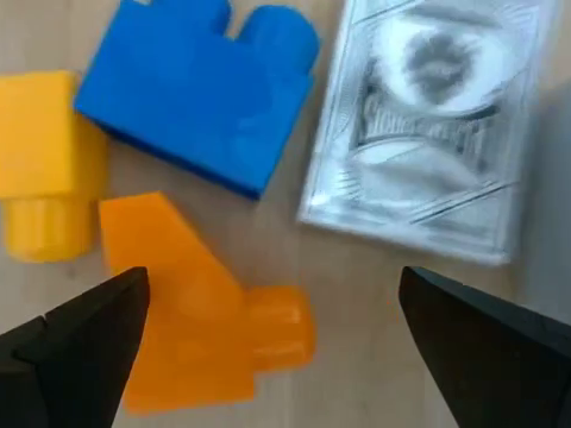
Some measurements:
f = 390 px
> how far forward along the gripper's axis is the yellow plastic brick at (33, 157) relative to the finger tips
0.7 inches
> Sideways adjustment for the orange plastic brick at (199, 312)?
left by 0.8 inches
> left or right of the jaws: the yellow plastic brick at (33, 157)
left
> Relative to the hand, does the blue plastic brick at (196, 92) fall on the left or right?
left
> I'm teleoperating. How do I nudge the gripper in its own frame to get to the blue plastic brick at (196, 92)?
left by 0.9 inches, up by 2.0 inches, forward by 0.9 inches
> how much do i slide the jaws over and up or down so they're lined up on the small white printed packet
right by 2.1 inches, up by 1.5 inches
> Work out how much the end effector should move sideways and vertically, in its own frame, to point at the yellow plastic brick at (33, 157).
left by 2.8 inches, up by 1.2 inches
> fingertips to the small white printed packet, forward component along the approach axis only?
1.1 inches
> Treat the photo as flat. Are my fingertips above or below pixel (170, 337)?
above
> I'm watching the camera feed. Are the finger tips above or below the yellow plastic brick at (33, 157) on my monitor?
below
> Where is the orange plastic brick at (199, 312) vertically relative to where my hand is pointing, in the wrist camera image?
down by 0.3 inches
